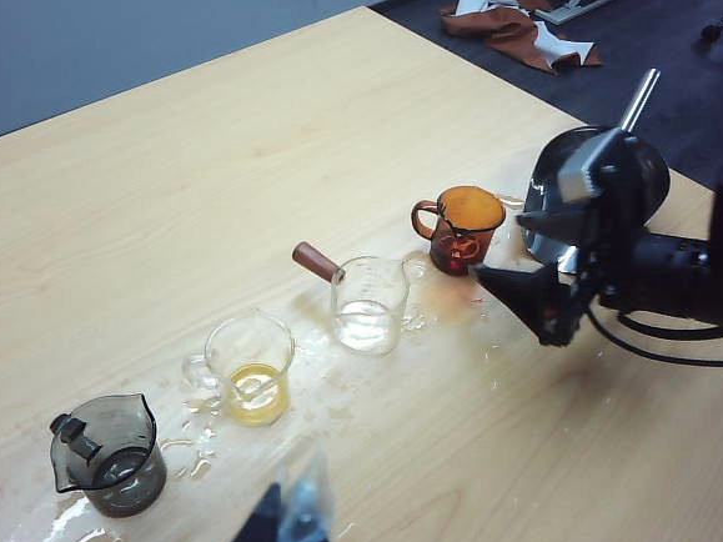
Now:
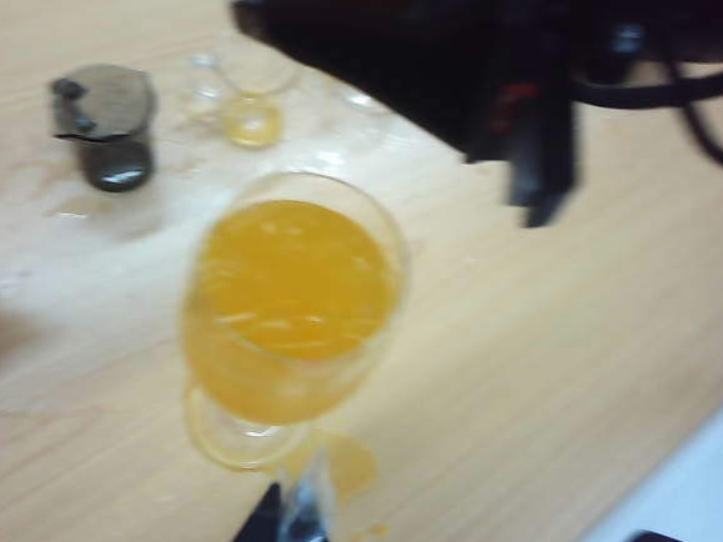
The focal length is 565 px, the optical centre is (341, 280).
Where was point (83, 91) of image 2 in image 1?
[85, 425]
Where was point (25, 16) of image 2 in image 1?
[26, 343]
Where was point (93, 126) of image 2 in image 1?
[99, 449]
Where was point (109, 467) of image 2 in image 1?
out of view
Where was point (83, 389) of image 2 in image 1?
out of view
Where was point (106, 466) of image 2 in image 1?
out of view
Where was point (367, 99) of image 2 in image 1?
[365, 343]
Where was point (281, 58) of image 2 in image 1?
[275, 322]
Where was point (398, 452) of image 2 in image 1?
out of view
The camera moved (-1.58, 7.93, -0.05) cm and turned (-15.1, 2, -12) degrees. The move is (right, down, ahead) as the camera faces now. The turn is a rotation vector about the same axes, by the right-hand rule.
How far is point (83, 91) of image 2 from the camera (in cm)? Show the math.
Match in image 1: (85, 425)
Lens distortion: small
Without the rotation = (85, 425) rotated by (15.1, -2, 12) degrees = (57, 217)
Shift in y = 217 - 91 = 126 px
Pixels from centre = 217 - 280 = -63 px
Depth = (focal length * move down - pixels from centre * move ahead) / shift = (565 * 7.93 - (-63) * (-0.05)) / 126 = (4480.45 - 3.15) / 126 = 4477.3 / 126 = 35.5 cm
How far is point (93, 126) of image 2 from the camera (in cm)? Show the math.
Match in image 1: (99, 449)
Lens distortion: small
Without the rotation = (99, 449) rotated by (15.1, -2, 12) degrees = (69, 243)
Shift in y = 243 - 126 = 117 px
Pixels from centre = 243 - 280 = -37 px
Depth = (focal length * move down - pixels from centre * move ahead) / shift = (565 * 7.93 - (-37) * (-0.05)) / 117 = (4480.45 - 1.85) / 117 = 4478.6 / 117 = 38.3 cm
